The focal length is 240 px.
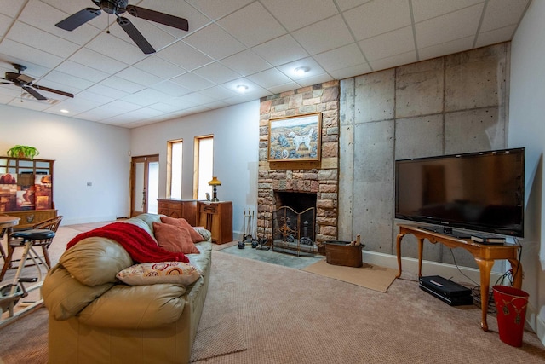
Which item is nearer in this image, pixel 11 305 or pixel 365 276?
pixel 11 305

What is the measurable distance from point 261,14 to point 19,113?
22.7 feet

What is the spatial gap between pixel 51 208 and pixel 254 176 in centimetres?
506

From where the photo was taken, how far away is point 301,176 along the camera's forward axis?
15.0 feet

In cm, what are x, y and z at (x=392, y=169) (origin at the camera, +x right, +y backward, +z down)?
(184, -371, -20)

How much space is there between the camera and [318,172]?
14.3ft

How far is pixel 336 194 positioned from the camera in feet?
13.7

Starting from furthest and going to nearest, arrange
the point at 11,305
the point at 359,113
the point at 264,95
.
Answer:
the point at 264,95, the point at 359,113, the point at 11,305

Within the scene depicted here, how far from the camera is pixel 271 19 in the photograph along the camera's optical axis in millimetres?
2664

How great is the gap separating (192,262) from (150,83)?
3589 millimetres

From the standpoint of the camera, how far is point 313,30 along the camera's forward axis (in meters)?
2.84

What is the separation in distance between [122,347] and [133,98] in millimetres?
5072

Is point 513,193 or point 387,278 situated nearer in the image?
point 513,193

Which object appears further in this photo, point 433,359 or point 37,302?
point 37,302

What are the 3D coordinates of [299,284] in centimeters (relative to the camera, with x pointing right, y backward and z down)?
(34, -304, 128)

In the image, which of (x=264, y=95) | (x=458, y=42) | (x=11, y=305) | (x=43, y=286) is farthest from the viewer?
(x=264, y=95)

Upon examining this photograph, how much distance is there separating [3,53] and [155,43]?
2.28 metres

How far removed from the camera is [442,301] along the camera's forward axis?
2627mm

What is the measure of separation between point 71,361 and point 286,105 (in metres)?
4.43

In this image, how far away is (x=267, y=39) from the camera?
3039 millimetres

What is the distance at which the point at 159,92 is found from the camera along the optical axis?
15.9ft

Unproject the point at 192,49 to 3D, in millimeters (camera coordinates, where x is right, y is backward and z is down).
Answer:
(-1071, -3266, -1787)

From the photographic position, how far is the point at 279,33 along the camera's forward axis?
2914 mm
